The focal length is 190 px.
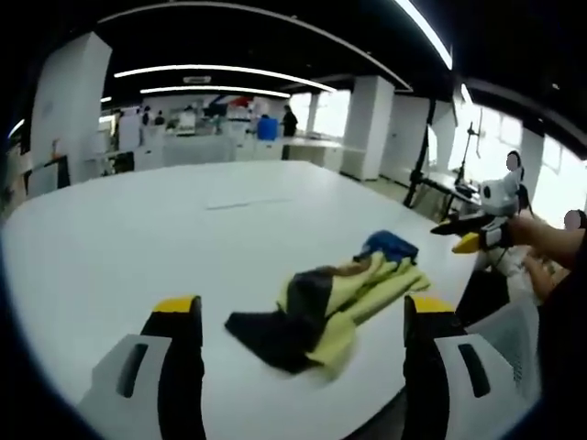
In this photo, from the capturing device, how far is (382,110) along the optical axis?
3885 mm

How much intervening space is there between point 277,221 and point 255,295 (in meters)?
0.253

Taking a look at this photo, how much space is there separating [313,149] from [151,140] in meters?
2.556

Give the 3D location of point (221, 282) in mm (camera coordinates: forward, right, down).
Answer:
(287, -131, 110)

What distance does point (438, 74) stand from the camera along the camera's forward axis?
2466 mm

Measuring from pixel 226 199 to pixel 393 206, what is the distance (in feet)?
2.099

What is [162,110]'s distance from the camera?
4176 millimetres

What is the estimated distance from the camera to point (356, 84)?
3.970m

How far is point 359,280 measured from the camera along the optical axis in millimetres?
287

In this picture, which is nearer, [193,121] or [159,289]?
[159,289]

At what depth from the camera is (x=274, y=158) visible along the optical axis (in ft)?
8.389

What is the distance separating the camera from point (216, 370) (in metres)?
0.155

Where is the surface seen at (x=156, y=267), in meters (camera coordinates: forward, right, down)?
(0.276, -0.266, 0.094)

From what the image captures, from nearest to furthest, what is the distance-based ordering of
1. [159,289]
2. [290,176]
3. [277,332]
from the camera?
[277,332]
[159,289]
[290,176]

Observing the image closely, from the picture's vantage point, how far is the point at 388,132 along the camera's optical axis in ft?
15.354

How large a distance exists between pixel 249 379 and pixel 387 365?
175 millimetres

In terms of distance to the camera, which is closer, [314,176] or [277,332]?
[277,332]
